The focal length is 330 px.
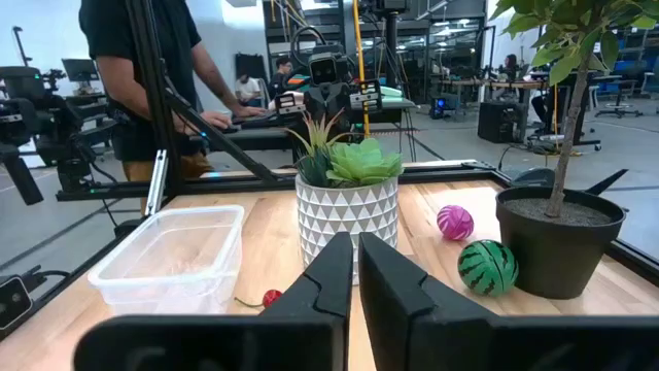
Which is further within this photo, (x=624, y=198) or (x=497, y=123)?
(x=497, y=123)

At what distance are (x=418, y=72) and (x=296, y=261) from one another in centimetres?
474.5

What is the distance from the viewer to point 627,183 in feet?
8.70

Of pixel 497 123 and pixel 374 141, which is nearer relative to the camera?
pixel 374 141

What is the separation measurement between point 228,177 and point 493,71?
14.619ft

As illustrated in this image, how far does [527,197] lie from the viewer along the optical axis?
43.7 cm

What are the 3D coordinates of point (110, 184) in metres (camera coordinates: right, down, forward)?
(-0.550, -0.008, 0.839)

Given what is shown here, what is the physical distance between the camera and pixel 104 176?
853 mm

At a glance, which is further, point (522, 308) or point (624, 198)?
point (624, 198)

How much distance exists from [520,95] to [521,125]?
383 mm

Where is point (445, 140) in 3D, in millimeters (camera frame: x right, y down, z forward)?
(1479, -599, 4214)

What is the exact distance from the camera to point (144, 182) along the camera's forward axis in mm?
849

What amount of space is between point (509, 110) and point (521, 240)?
429.6cm

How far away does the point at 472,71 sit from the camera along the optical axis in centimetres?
464.8

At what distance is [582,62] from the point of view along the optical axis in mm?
314

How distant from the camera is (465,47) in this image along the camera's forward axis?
15.005 feet

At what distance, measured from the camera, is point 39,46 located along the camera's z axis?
121.09 inches
